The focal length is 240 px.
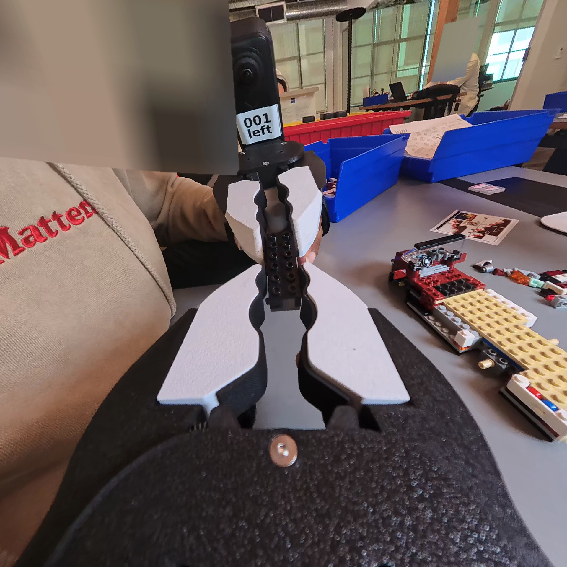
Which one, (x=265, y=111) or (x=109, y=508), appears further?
(x=265, y=111)

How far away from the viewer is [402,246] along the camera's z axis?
33.7 centimetres

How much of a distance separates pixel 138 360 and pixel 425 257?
0.807 ft

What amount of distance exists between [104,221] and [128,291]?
0.062 metres

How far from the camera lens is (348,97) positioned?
3.831 meters

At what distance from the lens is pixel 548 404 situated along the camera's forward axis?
137 millimetres

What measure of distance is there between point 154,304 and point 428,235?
0.376 m

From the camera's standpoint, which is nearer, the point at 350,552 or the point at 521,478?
the point at 350,552

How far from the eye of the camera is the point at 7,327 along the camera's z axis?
13.5 cm

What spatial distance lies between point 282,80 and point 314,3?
18.969ft

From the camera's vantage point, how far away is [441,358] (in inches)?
7.50

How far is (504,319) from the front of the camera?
0.622 ft

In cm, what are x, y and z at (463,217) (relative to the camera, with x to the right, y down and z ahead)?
(29.1, -10.7, 38.5)

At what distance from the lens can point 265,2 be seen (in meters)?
4.634

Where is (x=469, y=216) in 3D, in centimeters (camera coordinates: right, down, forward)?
(30.1, -10.9, 38.5)

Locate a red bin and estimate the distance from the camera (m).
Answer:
(343, 125), 0.710 m

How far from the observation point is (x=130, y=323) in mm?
210

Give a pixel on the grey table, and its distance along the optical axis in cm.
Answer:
[383,251], 33.3 cm

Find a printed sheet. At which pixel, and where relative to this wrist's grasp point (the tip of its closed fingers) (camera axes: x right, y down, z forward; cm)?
(474, 227), offset (28.4, -7.5, 20.9)
